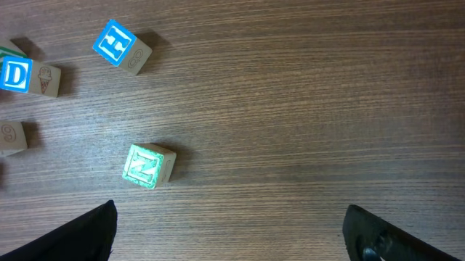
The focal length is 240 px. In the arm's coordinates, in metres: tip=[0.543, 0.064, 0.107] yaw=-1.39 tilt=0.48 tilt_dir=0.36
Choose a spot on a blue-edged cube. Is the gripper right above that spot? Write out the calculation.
Blue-edged cube: at (125, 51)
Going straight down, the gripper lands at: (242, 175)
Offset right in the image ≈ -0.095 m
Offset up in the image ≈ 0.103 m
Image right, in the arm's axes = (cos(yaw), sin(yaw)) = (cos(-1.39), sin(-1.39)) = (0.180, -0.984)
Image up, in the arm's axes = (-sin(yaw), cos(yaw)) = (0.984, 0.180)
Move = offset right * image right + offset up * image up = -0.095 * (0.180, -0.984) + 0.103 * (0.984, 0.180) = (0.084, 0.112) m
Goal = tip + move = (0.543, 0.064) + (0.084, 0.112) = (0.627, 0.176) m
Length of the move = sqrt(0.084^2 + 0.112^2) = 0.140 m
Lined up (within 0.02 m)? 0.140 >= 0.02, so no
